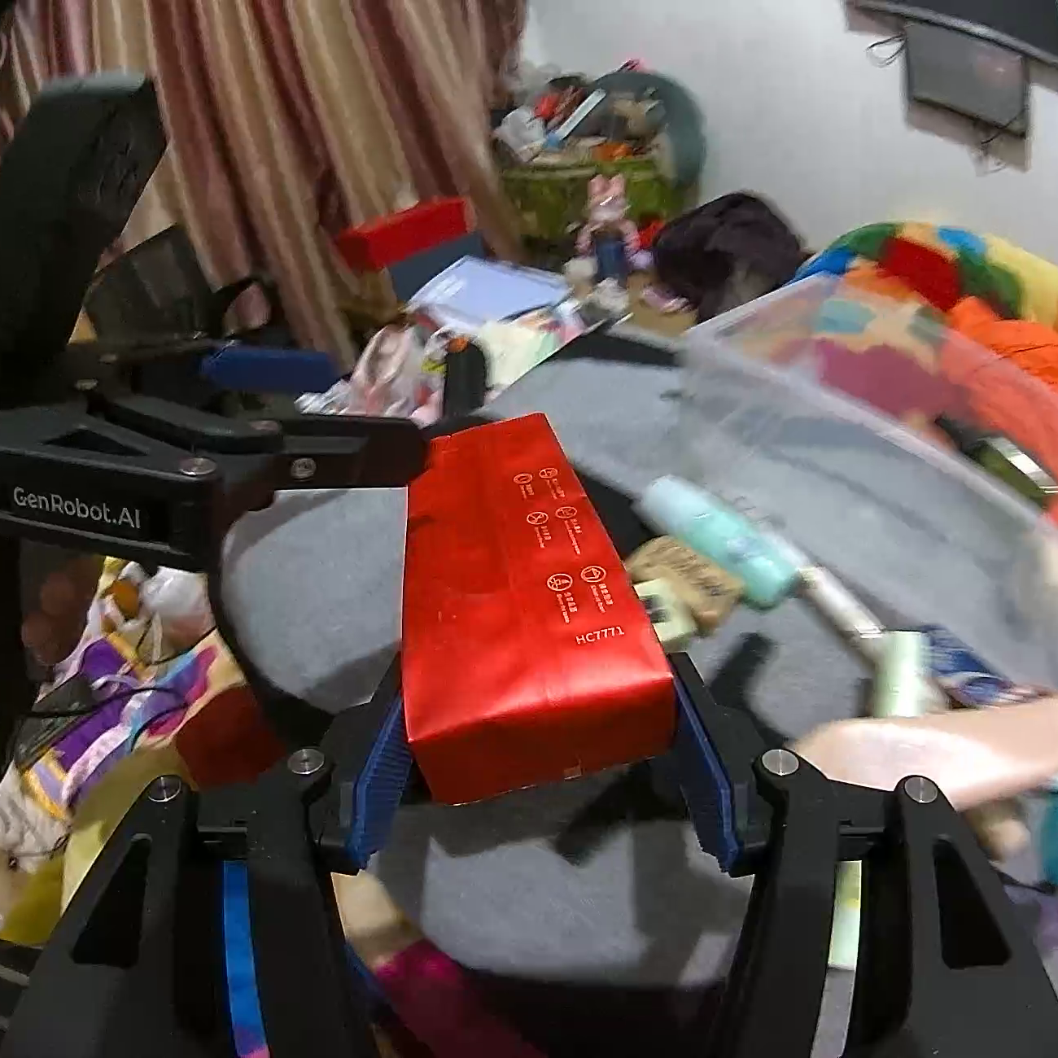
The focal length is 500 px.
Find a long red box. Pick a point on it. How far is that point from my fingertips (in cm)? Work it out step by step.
Where the fingertips would meet: at (541, 678), depth ~ 12.9 cm
Long red box: at (536, 670), depth ~ 9.8 cm
Forward = object depth - fingertip depth = 9.8 - 12.9 = -3.1 cm
Right of the fingertips ~ -0.1 cm
Down from the fingertips ~ -1.1 cm
Distance = sqrt(forward**2 + right**2 + down**2) = sqrt((-3.1)**2 + (-0.1)**2 + (-1.1)**2) = 3.3 cm
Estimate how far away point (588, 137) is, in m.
1.356
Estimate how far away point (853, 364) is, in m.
0.258
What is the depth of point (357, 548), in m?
0.212
